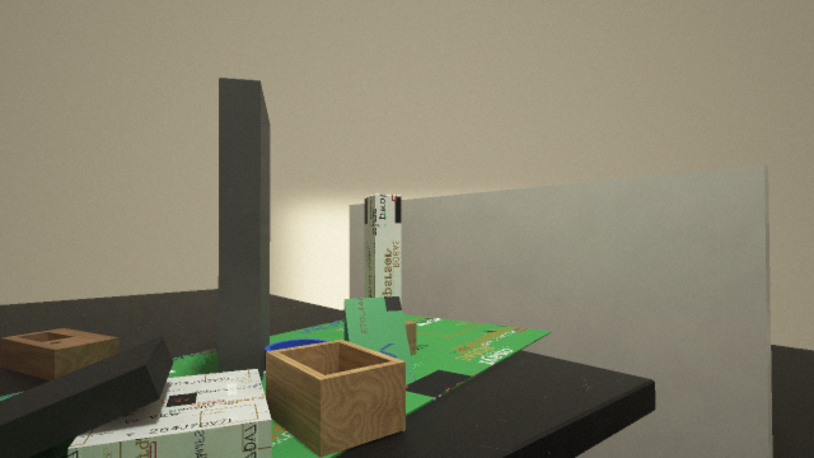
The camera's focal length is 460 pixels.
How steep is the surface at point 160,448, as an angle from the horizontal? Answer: 90°.
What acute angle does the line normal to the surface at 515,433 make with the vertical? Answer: 0°.
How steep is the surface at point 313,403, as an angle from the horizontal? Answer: 90°.
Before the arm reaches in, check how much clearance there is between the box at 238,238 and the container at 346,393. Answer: 51 millimeters.
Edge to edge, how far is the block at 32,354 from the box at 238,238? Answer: 108 millimeters.
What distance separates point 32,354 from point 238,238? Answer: 237 millimeters.
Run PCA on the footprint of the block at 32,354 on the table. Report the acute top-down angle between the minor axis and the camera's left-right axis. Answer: 62°.
